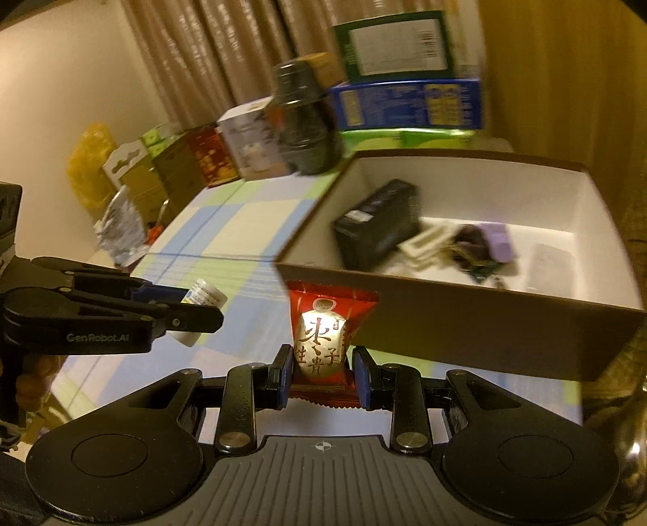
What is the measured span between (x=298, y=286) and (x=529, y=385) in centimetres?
24.7

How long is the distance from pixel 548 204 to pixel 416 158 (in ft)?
0.656

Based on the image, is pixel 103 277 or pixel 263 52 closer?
pixel 103 277

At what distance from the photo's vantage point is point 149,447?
0.159 ft

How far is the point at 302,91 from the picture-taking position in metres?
0.489

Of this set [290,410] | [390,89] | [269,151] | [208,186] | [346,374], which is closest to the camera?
[346,374]

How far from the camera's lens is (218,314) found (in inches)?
8.17

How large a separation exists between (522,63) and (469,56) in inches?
4.87

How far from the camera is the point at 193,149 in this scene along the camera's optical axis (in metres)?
0.664

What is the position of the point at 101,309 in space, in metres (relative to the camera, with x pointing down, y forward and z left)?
(0.015, 0.130, 0.118)

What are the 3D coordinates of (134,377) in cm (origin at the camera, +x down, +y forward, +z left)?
(14.1, 36.8, 27.6)

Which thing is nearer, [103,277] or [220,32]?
[103,277]

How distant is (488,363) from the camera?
0.249 m

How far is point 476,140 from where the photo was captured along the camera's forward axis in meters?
0.436

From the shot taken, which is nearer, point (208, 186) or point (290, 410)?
point (290, 410)

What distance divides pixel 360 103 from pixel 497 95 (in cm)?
33.7

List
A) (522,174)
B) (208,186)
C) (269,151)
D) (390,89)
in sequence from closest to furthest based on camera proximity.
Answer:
(522,174) < (390,89) < (269,151) < (208,186)

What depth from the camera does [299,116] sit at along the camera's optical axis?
21.51 inches

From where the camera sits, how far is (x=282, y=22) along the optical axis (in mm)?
1096

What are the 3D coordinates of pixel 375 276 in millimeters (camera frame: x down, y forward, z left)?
(-4, 228, -40)

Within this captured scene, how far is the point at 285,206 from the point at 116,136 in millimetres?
1683

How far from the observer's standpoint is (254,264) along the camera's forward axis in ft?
1.570

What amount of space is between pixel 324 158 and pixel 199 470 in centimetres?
64.1
